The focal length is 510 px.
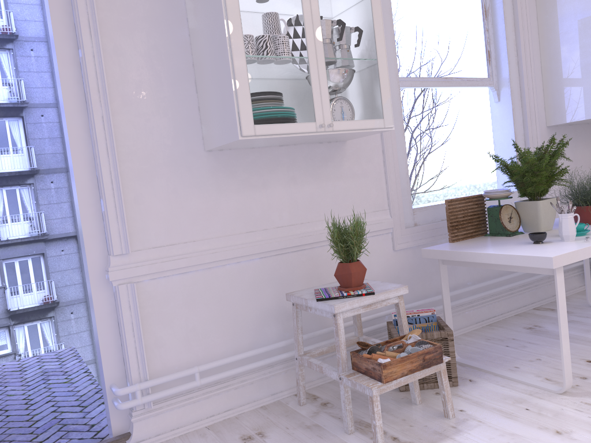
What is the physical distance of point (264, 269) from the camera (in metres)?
2.54

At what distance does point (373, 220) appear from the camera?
113 inches

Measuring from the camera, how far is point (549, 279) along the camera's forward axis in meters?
3.70

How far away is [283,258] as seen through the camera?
259 centimetres

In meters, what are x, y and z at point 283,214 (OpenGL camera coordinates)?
(-0.06, 0.04, -2.59)

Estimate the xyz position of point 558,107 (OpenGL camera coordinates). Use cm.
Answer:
(185, 81, -360)

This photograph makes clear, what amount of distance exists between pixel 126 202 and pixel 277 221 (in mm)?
746

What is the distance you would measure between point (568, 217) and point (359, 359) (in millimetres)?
1201

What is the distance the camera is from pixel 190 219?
234 cm

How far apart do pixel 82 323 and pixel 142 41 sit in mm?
3818

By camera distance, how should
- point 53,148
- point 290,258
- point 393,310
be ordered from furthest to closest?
point 53,148 → point 393,310 → point 290,258

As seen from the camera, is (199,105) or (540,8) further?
(540,8)

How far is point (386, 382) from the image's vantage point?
1912mm

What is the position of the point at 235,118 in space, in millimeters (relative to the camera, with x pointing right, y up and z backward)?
(-242, 413, -2050)

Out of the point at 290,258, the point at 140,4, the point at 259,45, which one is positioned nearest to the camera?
the point at 259,45

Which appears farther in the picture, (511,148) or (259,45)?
(511,148)

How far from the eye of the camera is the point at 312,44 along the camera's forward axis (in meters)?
2.21

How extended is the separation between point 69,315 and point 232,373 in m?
3.43

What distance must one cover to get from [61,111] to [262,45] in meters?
0.91

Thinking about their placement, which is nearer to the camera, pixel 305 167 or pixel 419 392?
pixel 419 392

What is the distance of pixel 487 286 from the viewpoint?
3374 millimetres

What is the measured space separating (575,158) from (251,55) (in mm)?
2943

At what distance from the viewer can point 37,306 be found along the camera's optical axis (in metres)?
5.02
